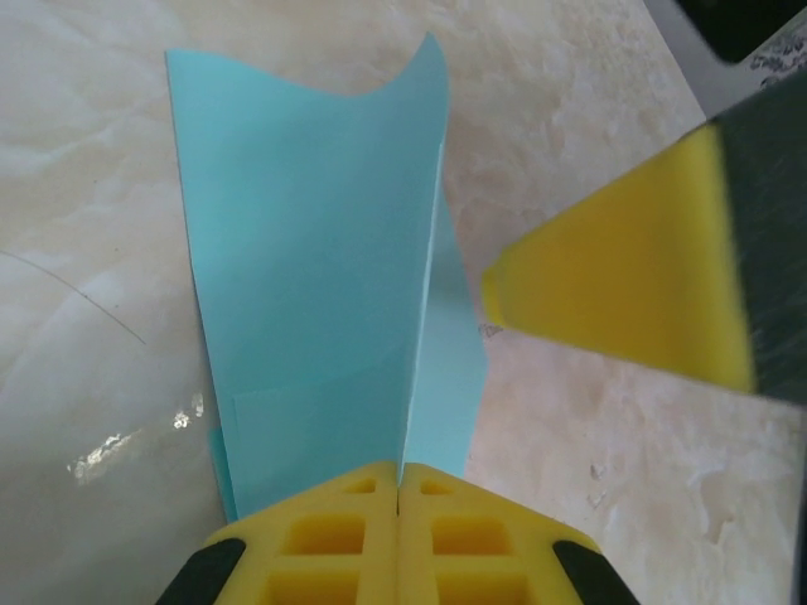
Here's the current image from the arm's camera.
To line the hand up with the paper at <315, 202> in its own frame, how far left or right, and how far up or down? left 1.0 inches / up 1.4 inches
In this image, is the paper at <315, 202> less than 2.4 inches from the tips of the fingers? nope
